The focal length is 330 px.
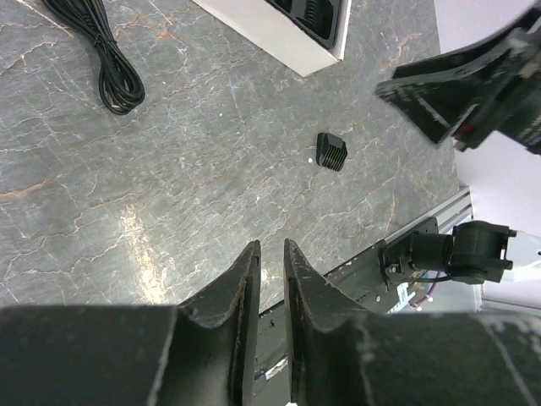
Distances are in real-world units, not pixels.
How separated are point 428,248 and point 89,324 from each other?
57.4 centimetres

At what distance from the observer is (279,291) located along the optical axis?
38.7 cm

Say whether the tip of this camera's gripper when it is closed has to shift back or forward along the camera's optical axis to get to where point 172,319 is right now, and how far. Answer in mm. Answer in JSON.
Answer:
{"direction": "back", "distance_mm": 110}

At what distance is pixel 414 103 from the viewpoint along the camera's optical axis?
0.29 metres

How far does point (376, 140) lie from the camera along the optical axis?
1.724 ft

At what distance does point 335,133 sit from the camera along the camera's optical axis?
460 millimetres

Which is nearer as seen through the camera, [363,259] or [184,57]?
[184,57]

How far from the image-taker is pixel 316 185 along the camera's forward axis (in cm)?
43.3

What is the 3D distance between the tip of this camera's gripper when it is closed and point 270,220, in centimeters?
23.1

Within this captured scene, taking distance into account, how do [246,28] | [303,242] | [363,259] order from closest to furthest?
[246,28] → [303,242] → [363,259]

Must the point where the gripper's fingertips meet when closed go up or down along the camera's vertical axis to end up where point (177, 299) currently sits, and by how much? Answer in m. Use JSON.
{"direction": "down", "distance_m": 0.069}

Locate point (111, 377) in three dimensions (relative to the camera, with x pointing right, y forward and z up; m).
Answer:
(-0.016, 0.031, -0.016)

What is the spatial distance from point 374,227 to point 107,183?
38.8 centimetres

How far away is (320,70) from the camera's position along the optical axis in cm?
40.0

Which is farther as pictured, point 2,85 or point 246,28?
point 246,28

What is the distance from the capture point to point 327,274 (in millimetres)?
442

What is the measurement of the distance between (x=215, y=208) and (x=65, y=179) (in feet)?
0.44

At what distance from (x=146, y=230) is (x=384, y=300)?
0.39 meters

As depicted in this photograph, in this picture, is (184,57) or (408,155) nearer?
(184,57)

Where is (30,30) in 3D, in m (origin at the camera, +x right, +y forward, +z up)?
(-0.178, 0.237, 0.125)

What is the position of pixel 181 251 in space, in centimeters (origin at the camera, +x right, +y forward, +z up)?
(-8.8, 31.0, -4.4)

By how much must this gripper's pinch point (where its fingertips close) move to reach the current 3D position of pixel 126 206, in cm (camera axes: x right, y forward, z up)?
(-12.4, 12.9, 1.7)

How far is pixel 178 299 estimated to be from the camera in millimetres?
307

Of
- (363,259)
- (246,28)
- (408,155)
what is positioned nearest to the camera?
(246,28)

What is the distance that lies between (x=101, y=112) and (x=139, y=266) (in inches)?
5.15

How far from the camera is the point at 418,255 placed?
546 millimetres

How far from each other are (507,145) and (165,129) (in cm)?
71.1
